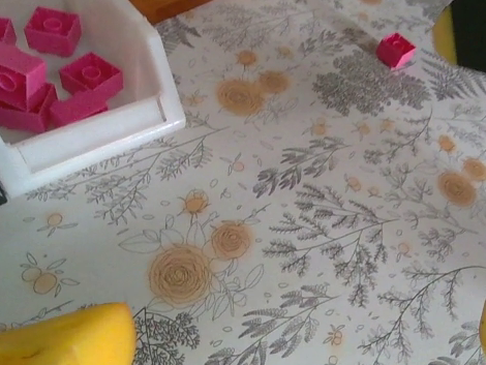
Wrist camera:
Depth-wise, along the approach, the white bin located at column 161, row 110 lies in front of the fingers by 0.201m.
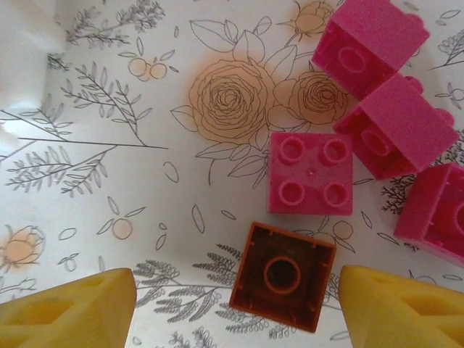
Depth-wise, along the approach, the loose brown brick lies in front of the fingers by 0.010m.
